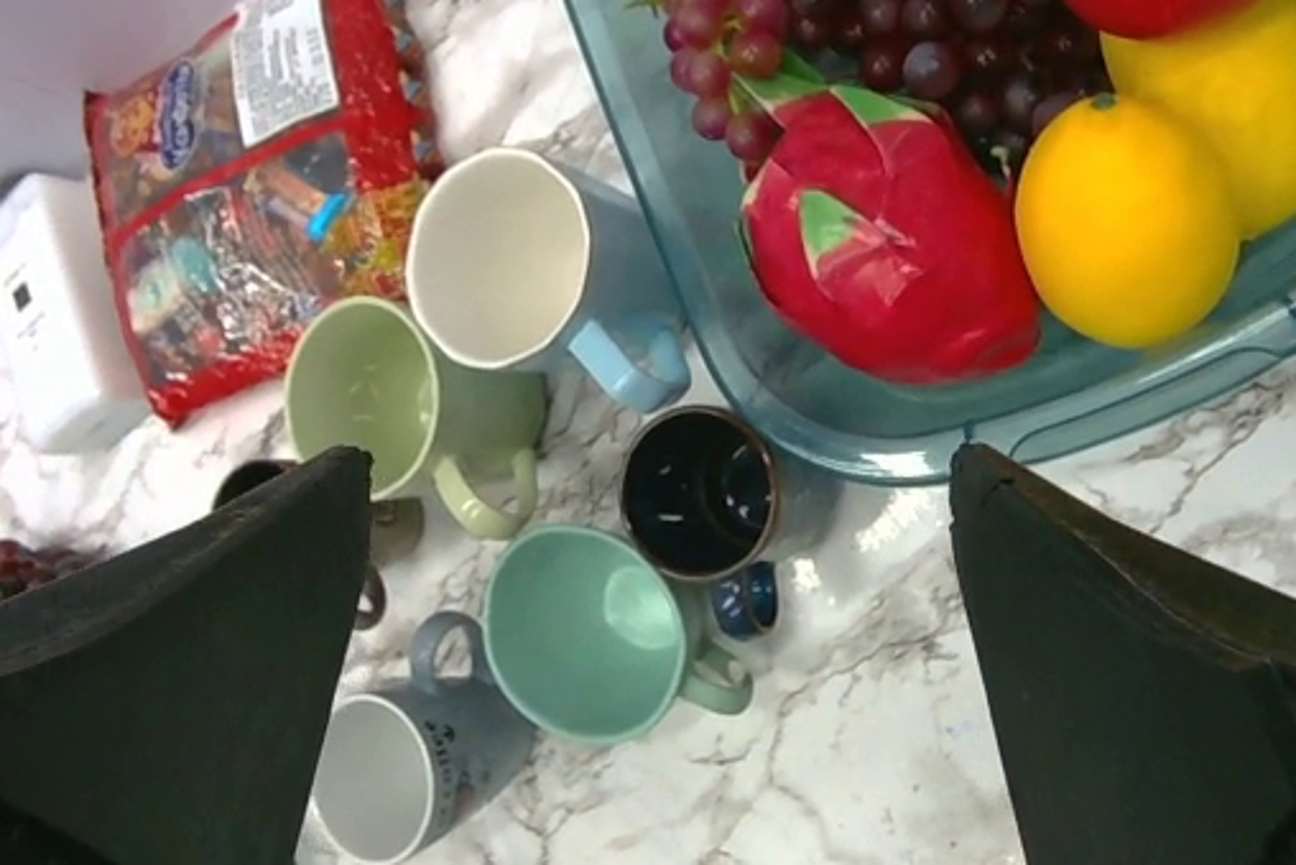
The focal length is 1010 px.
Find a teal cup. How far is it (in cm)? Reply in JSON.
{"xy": [598, 641], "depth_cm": 45.3}
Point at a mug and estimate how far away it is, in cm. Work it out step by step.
Pixel: (534, 266)
Edge pixels: (534, 369), (584, 177)
Apparent size = sqrt((584 - 534)^2 + (369 - 177)^2) = 198 px
Actual size ≈ 7.2 cm
Distance from the camera = focal length * actual size / apparent size = 1010 * 7.2 / 198 = 36.7 cm
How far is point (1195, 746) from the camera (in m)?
0.076
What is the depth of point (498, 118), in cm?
51.4
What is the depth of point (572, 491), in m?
0.478
